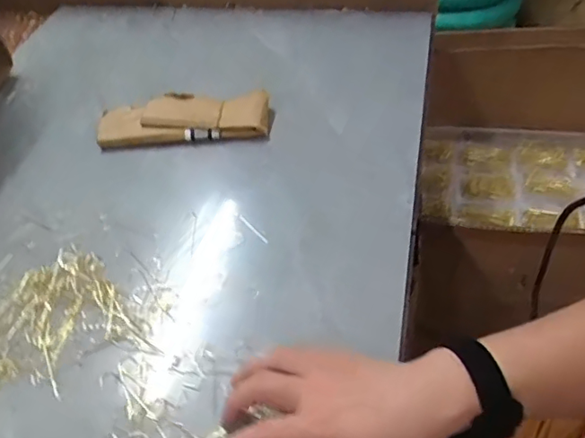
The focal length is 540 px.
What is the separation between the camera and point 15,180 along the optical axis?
61.1 centimetres

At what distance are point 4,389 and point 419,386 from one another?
1.065ft

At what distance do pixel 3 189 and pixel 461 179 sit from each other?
0.626 metres

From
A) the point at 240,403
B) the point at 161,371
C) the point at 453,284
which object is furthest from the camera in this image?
the point at 453,284

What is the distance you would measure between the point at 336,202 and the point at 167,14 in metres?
0.515

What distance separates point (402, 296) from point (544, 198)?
1.411ft

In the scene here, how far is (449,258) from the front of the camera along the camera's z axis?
26.75 inches

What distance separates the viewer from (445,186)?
0.820 metres

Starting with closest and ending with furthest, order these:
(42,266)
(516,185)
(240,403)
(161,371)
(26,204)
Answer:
1. (240,403)
2. (161,371)
3. (42,266)
4. (26,204)
5. (516,185)

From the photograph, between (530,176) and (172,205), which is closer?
(172,205)

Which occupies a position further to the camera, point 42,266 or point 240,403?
point 42,266

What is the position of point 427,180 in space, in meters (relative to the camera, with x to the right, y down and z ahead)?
(0.207, -0.058, 0.827)

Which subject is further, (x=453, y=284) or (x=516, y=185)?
(x=516, y=185)

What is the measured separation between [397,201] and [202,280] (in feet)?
0.668

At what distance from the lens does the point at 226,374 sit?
0.423 meters

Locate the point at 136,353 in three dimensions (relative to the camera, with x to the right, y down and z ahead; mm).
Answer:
(-127, 110, 442)

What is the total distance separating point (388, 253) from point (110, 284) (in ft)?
0.848

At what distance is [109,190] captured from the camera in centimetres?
58.2

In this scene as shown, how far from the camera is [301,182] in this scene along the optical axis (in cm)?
55.9

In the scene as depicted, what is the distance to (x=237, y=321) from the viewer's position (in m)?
0.456

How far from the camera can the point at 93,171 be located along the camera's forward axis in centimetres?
60.8

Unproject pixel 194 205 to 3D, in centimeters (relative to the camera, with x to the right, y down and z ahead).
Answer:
(-10.0, -1.4, 55.3)

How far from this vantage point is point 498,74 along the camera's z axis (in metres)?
0.866
